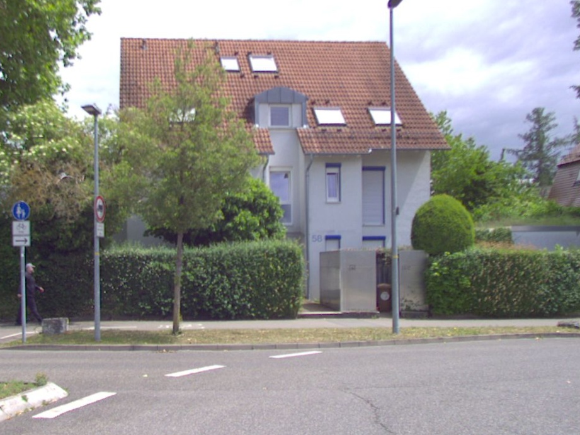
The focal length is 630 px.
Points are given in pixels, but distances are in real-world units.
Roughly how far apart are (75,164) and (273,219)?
271 inches

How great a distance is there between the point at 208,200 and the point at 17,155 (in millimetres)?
6665

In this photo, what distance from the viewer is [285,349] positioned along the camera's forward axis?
534 inches

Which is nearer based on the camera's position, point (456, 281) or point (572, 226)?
point (456, 281)

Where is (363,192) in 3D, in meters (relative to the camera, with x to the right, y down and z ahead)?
(2.83, -0.95, 26.07)

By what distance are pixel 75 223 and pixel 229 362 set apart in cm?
861

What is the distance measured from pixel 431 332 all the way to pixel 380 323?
2.45 metres

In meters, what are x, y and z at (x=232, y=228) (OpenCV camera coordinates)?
(-1.81, 0.35, 19.61)

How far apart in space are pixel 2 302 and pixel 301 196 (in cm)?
1193

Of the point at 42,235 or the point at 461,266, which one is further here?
the point at 461,266

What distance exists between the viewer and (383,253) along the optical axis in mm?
22395

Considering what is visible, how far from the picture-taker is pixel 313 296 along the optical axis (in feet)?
79.9

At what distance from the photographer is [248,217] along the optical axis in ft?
66.1

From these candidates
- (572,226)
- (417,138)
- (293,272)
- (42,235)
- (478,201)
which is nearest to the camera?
(42,235)

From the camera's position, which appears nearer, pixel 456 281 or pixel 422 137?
pixel 456 281

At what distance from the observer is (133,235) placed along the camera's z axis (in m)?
23.6

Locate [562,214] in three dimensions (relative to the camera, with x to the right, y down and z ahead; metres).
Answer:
(12.95, -0.02, 33.06)

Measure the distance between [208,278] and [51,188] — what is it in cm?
524

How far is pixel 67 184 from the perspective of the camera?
17.6m

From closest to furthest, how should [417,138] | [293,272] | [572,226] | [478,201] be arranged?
[293,272], [417,138], [572,226], [478,201]

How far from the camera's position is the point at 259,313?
19.3m

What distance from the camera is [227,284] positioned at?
740 inches

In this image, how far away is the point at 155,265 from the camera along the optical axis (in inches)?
725
